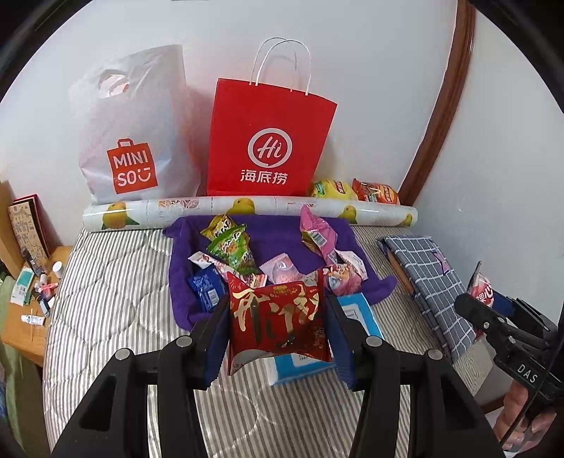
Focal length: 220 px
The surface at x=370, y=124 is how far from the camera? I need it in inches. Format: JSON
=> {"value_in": 20.2}
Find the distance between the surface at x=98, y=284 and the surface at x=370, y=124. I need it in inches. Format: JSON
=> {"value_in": 29.1}
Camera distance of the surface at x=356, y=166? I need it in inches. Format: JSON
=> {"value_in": 24.0}
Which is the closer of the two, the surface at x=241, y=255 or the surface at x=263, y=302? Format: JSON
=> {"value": "surface at x=263, y=302"}
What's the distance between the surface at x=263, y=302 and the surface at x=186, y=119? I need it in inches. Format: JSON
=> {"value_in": 14.5}
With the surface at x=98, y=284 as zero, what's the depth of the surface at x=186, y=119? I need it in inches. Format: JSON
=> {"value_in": 2.3}
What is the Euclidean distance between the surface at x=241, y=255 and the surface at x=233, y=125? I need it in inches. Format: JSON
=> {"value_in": 8.8}
